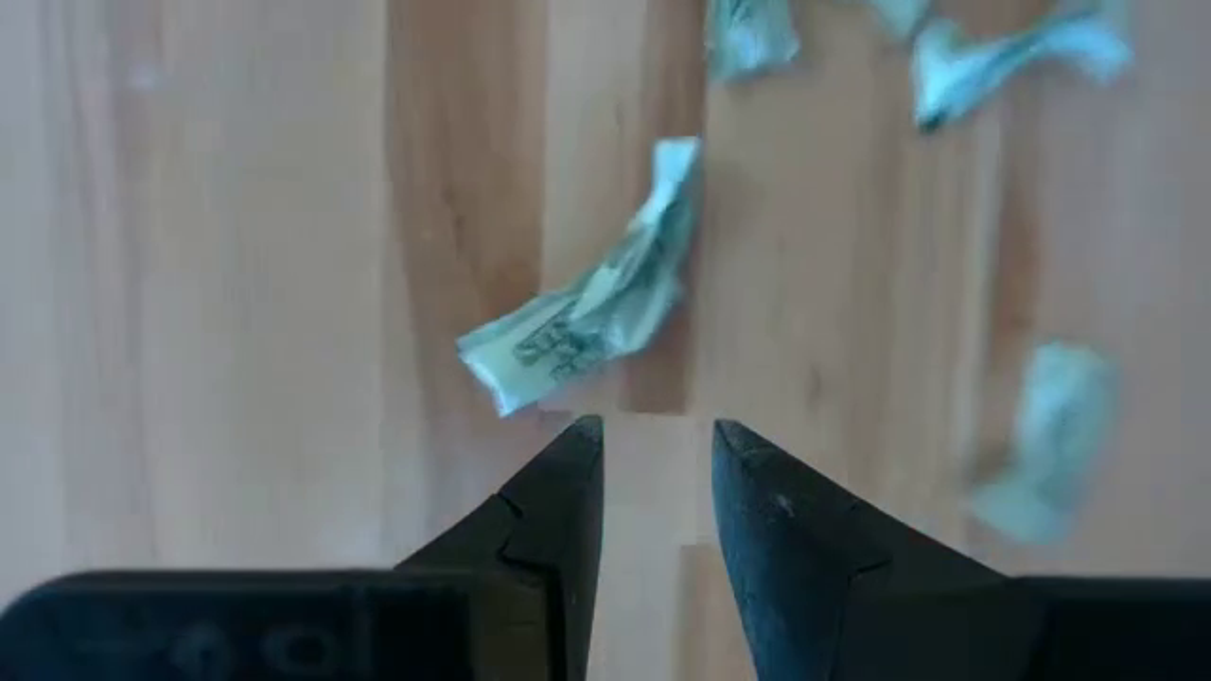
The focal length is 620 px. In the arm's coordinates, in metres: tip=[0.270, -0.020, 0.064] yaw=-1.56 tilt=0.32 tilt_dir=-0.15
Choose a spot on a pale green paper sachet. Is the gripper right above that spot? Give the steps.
Pale green paper sachet: at (591, 322)
Where the gripper would land: (631, 404)
Gap right in the picture ≈ -0.012 m
Gap up in the picture ≈ 0.024 m
Picture right, in the arm's axes = (cos(yaw), sin(yaw)) = (cos(-1.56), sin(-1.56)) = (0.011, -1.000)
Picture up, in the arm's axes = (-sin(yaw), cos(yaw)) = (1.000, 0.011)
Move = gap right × picture right + gap up × picture up = -0.012 × (0.011, -1.000) + 0.024 × (1.000, 0.011) = (0.024, 0.012) m
Target = tip + move = (0.270, -0.020) + (0.024, 0.012) = (0.294, -0.008) m
Length of the move = √(0.024² + 0.012²) = 0.027 m
Lined up (within 0.02 m)? 0.027 ≥ 0.02, so no
